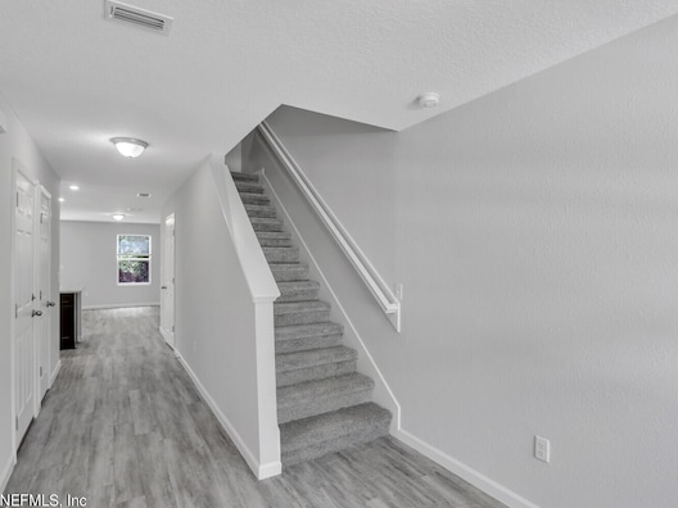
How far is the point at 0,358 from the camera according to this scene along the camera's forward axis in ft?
7.84

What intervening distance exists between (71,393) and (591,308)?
4.64 m

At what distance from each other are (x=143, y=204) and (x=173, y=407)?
4.39 m

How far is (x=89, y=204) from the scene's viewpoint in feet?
24.3

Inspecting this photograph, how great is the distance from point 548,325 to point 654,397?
0.50 m

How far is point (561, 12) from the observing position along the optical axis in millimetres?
1511

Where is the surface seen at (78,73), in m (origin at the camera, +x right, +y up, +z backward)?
(-1.28, 0.89, -2.10)

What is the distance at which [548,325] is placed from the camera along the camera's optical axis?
197 cm

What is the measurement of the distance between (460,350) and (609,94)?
1.55m

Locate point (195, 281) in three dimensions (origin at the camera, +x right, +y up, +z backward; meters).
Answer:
(-1.47, -0.28, -4.32)

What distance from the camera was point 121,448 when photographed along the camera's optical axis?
9.82 ft

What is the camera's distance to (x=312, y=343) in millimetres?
3540

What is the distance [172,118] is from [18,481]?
2.40 metres

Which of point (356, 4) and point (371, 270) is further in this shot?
point (371, 270)

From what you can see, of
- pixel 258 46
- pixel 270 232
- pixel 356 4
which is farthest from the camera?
pixel 270 232

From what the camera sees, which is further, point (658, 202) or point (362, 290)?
point (362, 290)

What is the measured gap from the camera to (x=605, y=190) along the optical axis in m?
1.74

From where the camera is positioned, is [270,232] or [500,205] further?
[270,232]

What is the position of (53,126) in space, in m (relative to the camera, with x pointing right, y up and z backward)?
(-1.98, 0.89, -2.97)

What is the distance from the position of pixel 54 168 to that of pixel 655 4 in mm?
5046

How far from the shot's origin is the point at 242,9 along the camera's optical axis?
5.01 feet

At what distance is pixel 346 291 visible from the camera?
3662 mm

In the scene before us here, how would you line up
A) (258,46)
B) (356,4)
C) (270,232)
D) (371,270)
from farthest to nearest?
(270,232)
(371,270)
(258,46)
(356,4)
